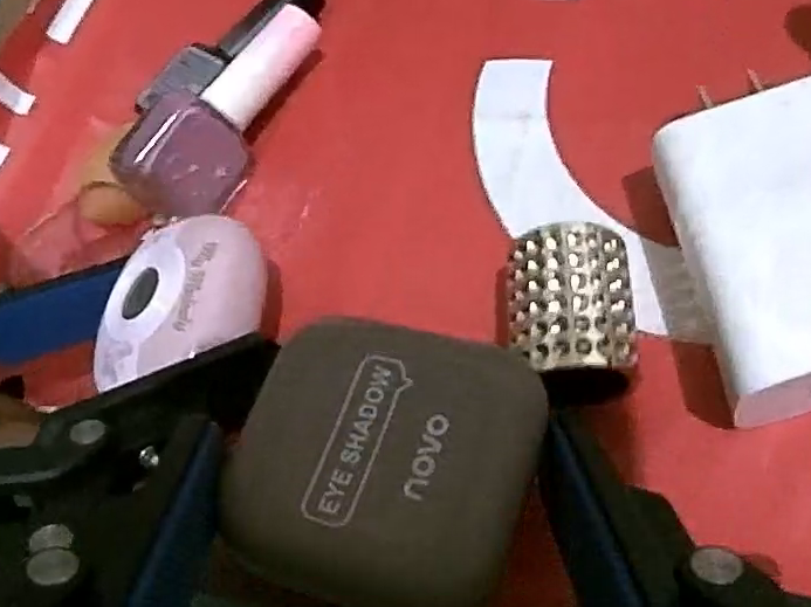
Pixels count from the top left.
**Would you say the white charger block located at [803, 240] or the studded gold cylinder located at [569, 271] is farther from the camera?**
the studded gold cylinder

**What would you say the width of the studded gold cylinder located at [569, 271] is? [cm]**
2.4 centimeters

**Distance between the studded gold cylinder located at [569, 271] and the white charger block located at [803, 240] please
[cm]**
4.5 centimeters

